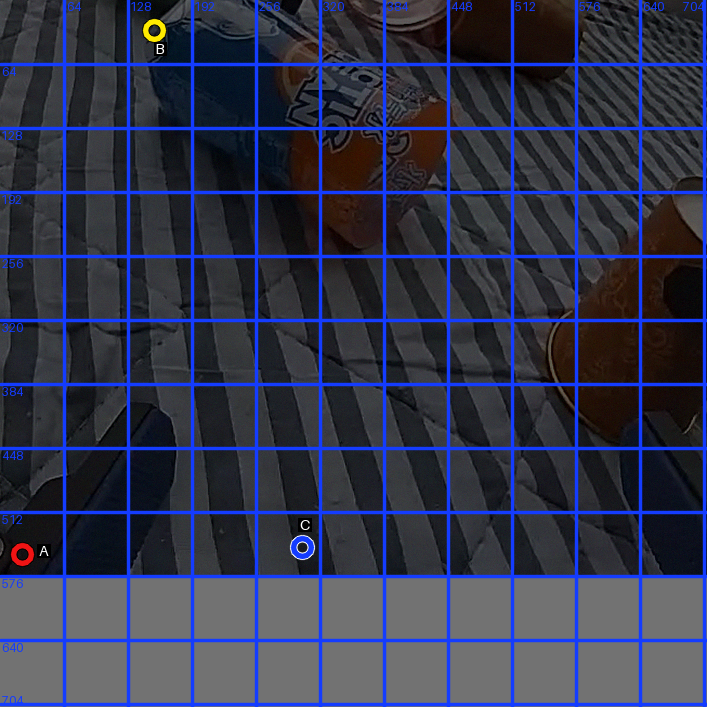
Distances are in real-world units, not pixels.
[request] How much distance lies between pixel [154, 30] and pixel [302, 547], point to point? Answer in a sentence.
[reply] The actual distance between pixel [154, 30] and pixel [302, 547] is close to 8 in.
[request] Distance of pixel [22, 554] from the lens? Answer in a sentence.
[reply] The distance from the camera to pixel [22, 554] comes out to 3 in.
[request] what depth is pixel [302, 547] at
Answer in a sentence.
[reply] Seen from the camera, pixel [302, 547] lies at a depth of 7 in.
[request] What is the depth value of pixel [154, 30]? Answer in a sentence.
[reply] From where the picture was taken, pixel [154, 30] is about 10 in away.
